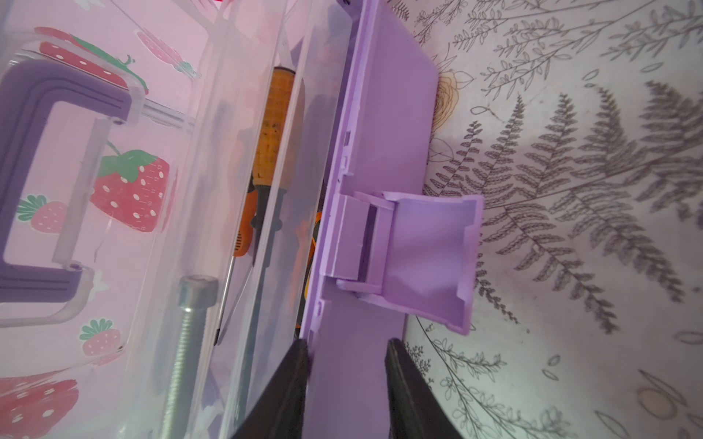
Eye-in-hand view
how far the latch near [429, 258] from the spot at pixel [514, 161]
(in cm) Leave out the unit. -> 6.5
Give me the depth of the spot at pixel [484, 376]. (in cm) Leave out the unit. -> 11.2
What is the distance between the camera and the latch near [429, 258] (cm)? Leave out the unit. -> 10.4
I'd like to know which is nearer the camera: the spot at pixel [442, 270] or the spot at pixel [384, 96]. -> spot at pixel [442, 270]
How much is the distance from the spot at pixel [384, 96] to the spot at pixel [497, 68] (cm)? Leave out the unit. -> 6.9
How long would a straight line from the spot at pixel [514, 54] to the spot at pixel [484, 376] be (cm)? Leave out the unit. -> 15.3
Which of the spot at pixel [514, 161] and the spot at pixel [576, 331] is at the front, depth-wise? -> spot at pixel [576, 331]
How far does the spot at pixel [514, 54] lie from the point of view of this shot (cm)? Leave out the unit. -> 13.2
